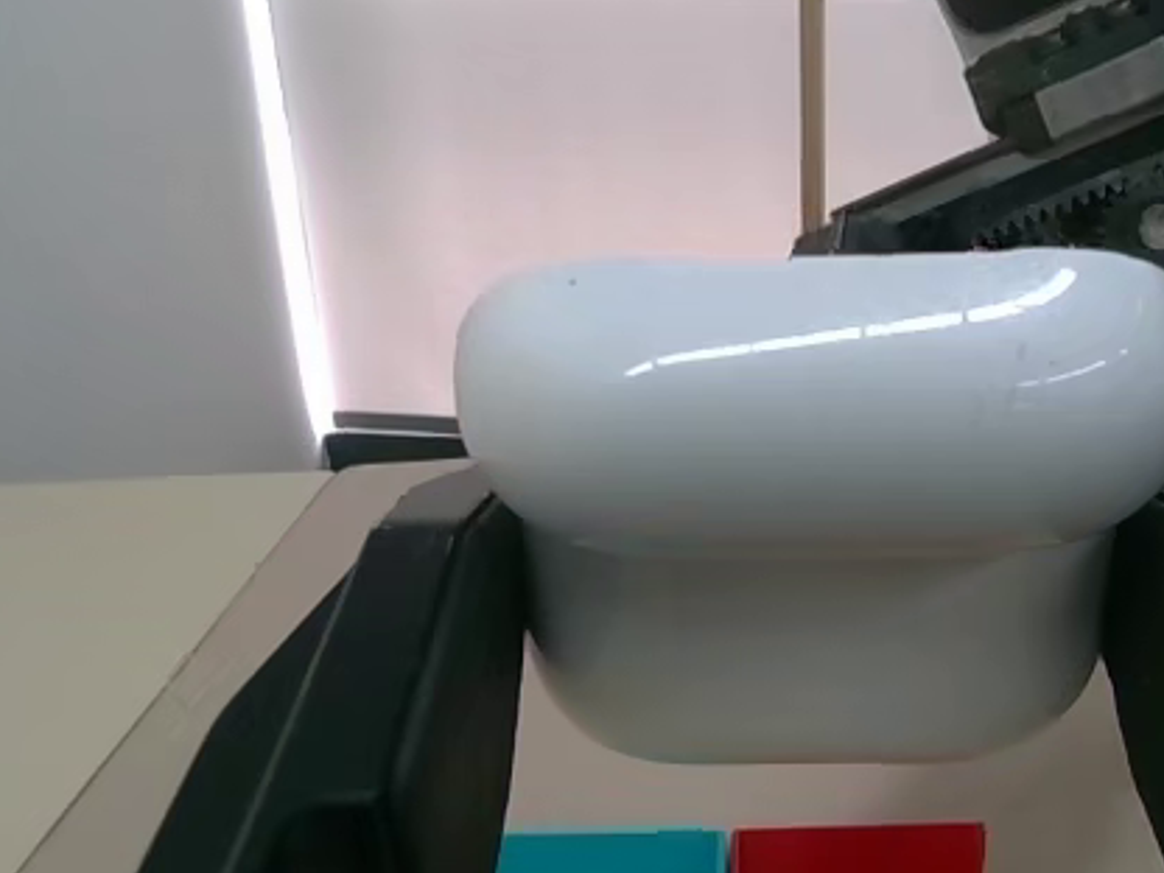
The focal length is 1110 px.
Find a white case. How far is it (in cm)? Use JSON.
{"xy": [826, 488], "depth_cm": 7.6}
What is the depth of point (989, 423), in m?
0.074
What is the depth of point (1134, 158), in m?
0.143
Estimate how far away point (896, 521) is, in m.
0.078
